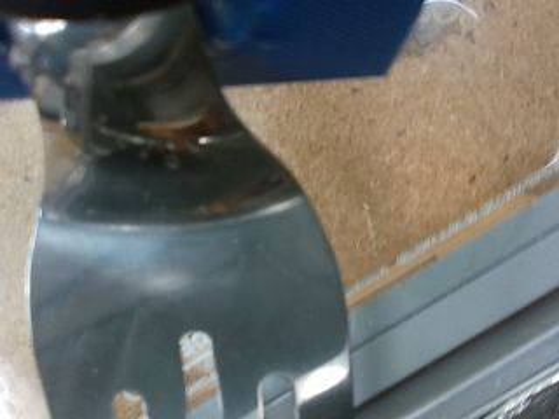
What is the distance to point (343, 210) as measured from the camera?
21.8cm

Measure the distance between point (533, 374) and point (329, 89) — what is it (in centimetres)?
12.3

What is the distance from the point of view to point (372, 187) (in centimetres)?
21.6

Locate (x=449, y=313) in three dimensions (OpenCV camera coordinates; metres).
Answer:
(0.046, 0.030, 0.152)

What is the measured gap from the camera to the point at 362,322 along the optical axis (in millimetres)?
156

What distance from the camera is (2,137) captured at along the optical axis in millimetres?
209

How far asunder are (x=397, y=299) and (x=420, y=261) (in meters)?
0.013

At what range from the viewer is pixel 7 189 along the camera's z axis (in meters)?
0.213

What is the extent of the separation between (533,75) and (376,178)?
0.239 feet

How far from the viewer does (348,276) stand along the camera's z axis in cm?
22.2

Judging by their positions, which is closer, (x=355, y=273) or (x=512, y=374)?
(x=512, y=374)

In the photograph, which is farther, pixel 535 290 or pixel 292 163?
pixel 292 163

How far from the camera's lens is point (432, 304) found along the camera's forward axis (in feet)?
0.503

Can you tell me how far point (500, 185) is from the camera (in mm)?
218

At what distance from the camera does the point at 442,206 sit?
0.717 feet

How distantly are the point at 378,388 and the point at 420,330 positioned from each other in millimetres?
20

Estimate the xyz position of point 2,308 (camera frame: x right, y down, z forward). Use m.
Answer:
(-0.117, 0.041, 0.220)

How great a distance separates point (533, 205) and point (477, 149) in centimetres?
6.6

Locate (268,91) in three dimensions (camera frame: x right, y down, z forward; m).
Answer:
(-0.008, -0.045, 0.209)

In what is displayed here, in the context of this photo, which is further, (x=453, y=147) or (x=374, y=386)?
(x=453, y=147)

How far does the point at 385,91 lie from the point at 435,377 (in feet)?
0.365
